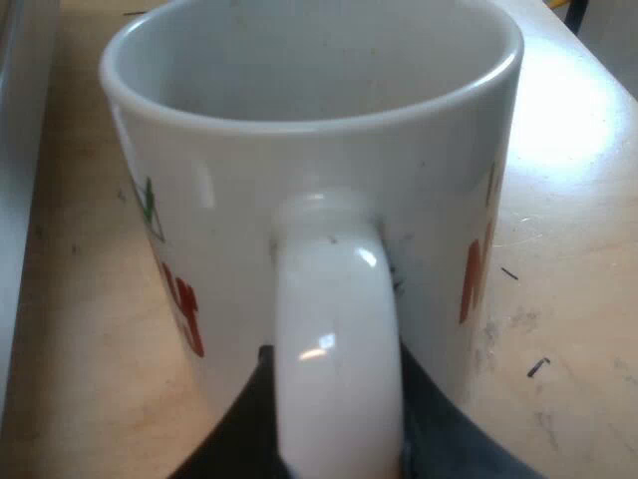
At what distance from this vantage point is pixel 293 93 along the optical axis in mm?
157

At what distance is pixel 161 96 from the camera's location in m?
0.133

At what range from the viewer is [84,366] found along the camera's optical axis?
0.186 m

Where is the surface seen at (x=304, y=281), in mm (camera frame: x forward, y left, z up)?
(84, 3, -4)

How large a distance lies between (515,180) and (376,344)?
188 millimetres

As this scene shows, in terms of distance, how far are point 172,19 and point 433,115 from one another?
0.069 metres

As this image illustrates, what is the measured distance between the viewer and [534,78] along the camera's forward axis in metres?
0.303

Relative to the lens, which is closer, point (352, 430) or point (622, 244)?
point (352, 430)

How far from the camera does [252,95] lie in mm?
154

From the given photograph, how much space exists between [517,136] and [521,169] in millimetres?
23

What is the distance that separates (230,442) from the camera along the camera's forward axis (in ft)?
0.232

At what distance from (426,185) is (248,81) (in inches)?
2.54

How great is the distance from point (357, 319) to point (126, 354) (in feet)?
0.421

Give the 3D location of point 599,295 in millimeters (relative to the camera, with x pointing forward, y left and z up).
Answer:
(211, -93, -16)

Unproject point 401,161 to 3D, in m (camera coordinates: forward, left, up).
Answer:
(0.102, -0.012, 0.015)

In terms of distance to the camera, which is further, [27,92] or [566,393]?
[27,92]

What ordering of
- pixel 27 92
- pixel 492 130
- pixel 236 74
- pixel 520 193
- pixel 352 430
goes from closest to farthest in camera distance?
1. pixel 352 430
2. pixel 492 130
3. pixel 236 74
4. pixel 27 92
5. pixel 520 193

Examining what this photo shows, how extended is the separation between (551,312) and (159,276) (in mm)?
134

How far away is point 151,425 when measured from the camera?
6.85 inches

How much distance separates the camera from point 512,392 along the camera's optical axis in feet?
0.607

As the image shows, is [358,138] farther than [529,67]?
No

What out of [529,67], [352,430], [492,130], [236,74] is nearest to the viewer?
[352,430]

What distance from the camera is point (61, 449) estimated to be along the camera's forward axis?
0.552 ft
